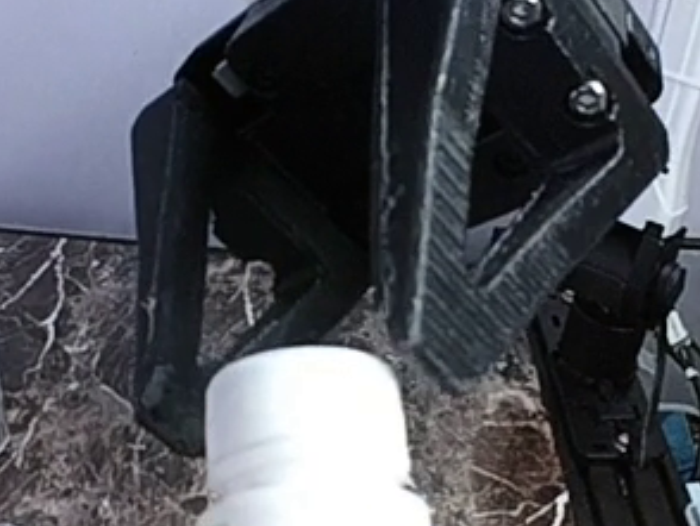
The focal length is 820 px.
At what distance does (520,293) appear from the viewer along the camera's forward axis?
0.118 m

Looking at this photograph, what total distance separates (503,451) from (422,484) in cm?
6.7

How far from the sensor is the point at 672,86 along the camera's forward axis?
484mm

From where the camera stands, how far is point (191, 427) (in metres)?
0.143

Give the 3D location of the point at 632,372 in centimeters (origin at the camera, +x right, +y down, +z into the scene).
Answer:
(21.3, 8.5, 59.3)

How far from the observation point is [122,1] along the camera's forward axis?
67.6cm

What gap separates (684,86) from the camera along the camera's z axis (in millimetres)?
481

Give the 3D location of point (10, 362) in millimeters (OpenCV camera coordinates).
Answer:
(-251, 78, 572)

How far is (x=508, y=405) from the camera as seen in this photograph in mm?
588

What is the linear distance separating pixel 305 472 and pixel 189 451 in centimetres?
5.9

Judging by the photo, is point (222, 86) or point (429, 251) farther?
point (222, 86)

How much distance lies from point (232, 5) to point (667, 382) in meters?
0.479

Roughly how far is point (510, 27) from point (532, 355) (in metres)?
0.538

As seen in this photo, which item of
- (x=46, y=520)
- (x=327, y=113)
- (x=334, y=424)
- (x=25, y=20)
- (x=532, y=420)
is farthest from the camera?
(x=25, y=20)

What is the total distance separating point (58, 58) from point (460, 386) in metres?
0.691

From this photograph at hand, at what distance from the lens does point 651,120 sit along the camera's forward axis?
5.77 inches

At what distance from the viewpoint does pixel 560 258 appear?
0.414 feet

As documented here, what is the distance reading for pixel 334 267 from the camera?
0.189 meters

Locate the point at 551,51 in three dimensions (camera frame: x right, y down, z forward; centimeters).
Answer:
(3.5, -3.6, 13.4)

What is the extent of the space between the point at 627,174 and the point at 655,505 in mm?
438

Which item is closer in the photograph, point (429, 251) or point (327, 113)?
point (429, 251)

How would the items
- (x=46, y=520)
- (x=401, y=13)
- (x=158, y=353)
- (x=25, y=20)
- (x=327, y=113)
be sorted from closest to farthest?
(x=401, y=13) < (x=158, y=353) < (x=327, y=113) < (x=46, y=520) < (x=25, y=20)
